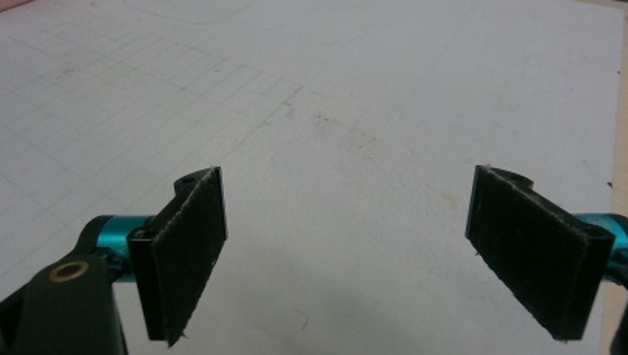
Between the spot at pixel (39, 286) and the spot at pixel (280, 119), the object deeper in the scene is the spot at pixel (280, 119).
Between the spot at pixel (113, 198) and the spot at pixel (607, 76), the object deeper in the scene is the spot at pixel (607, 76).
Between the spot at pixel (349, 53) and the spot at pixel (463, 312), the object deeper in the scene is the spot at pixel (349, 53).
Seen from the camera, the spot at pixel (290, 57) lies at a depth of twenty-eight centimetres.
